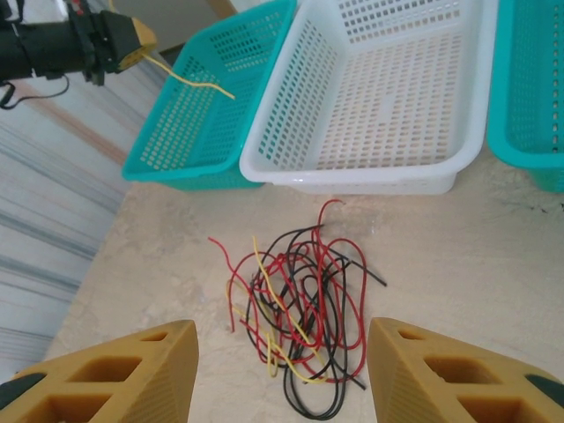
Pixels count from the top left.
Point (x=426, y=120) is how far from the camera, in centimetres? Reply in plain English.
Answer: Measured from the camera, point (x=426, y=120) is 44 centimetres away.
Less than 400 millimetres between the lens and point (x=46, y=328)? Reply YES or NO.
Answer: NO
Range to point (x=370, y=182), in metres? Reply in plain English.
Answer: Relative to the camera, point (x=370, y=182) sits at a depth of 0.33 metres.
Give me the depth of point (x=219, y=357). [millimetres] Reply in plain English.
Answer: Point (x=219, y=357) has a depth from the camera of 441 millimetres.
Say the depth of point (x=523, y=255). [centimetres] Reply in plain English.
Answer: The range from the camera to point (x=523, y=255) is 32 centimetres.
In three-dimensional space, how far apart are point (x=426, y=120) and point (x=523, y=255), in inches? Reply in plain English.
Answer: Measured in 3D, the distance from point (x=426, y=120) to point (x=523, y=255) is 8 inches.
